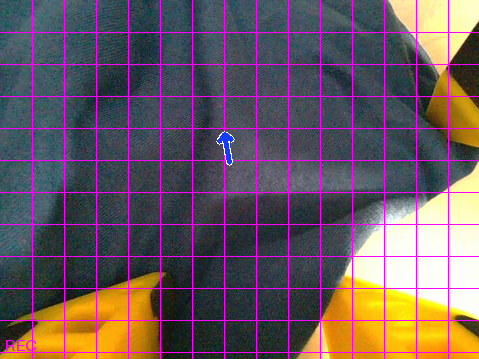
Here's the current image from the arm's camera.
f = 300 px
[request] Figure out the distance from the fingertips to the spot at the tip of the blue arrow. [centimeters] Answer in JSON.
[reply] {"estimate_cm": 5.1}
